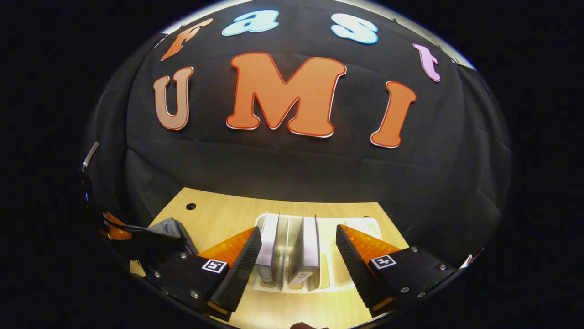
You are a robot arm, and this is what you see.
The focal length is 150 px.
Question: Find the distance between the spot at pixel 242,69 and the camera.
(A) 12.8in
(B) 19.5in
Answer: A

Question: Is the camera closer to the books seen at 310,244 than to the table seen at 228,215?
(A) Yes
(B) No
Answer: A

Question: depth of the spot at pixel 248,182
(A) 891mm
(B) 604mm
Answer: B

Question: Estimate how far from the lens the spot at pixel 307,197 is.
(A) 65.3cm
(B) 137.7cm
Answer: A

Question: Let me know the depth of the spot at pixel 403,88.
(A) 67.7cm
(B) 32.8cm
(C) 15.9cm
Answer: B

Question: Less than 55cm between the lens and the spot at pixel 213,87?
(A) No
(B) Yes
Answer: B

